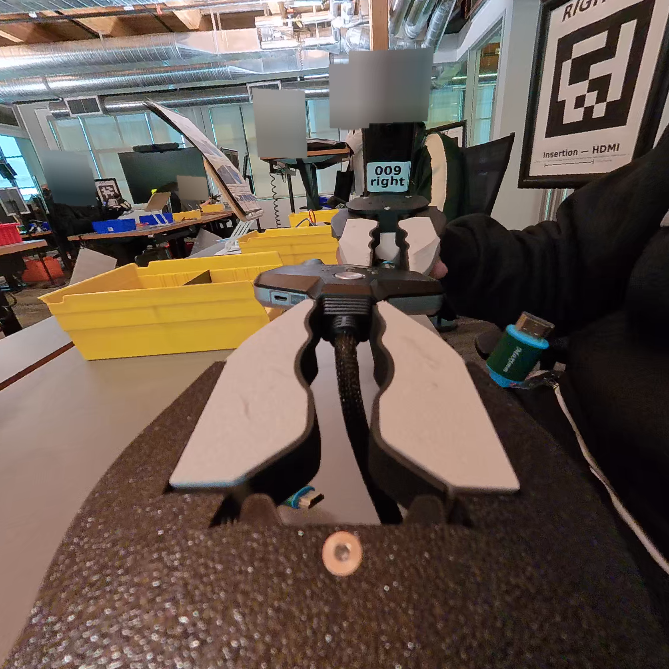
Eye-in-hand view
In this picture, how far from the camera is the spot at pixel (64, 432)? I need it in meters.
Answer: I'd say 0.336 m.
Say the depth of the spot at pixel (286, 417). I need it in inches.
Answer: It's 3.0 in away.
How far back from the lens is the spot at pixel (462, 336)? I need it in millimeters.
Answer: Roughly 1308 mm from the viewpoint.
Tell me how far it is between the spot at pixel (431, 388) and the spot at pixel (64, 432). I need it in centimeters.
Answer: Around 39.9 cm.
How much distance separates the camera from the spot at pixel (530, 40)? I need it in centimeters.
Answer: It's about 305.5 cm away.
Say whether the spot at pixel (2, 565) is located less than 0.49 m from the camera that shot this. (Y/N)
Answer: Y
